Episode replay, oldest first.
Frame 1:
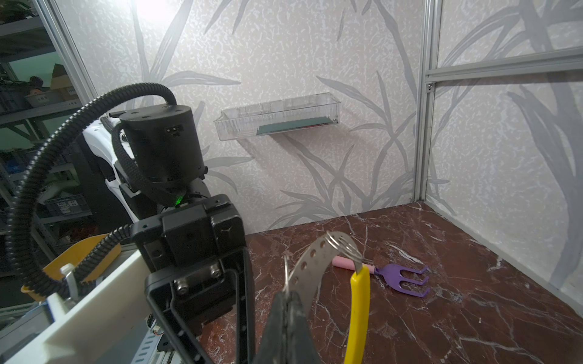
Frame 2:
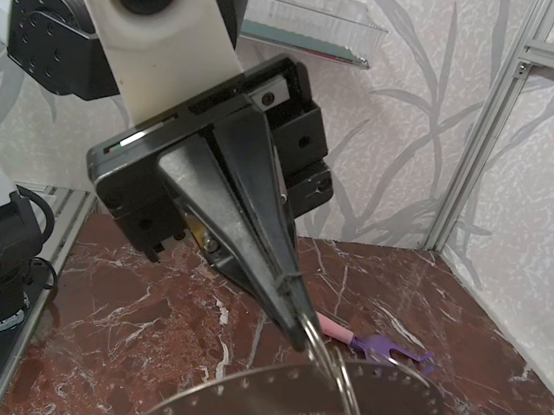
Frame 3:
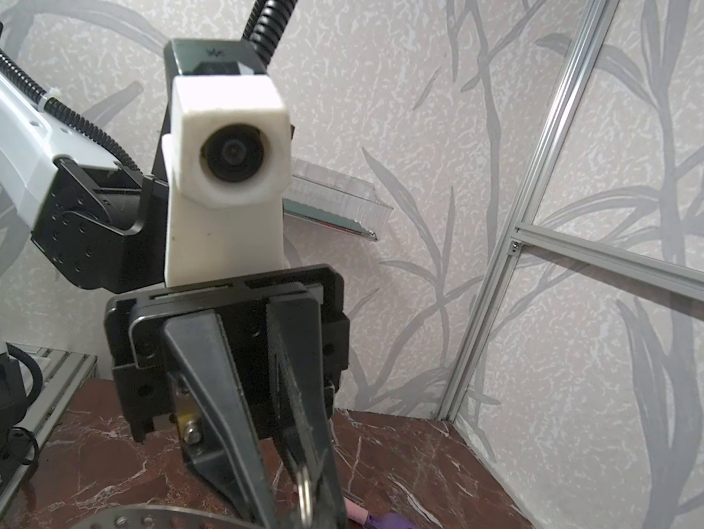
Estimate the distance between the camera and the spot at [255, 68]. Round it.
12 cm

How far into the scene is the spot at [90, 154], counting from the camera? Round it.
25 cm

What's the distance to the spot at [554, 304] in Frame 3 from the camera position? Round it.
73 cm

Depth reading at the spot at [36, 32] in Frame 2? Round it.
23 cm

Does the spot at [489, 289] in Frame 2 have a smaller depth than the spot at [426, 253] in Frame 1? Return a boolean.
false

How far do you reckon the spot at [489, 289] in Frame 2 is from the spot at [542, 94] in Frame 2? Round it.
34 cm

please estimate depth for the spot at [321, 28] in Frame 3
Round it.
66 cm

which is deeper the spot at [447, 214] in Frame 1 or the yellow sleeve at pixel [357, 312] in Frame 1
the spot at [447, 214] in Frame 1

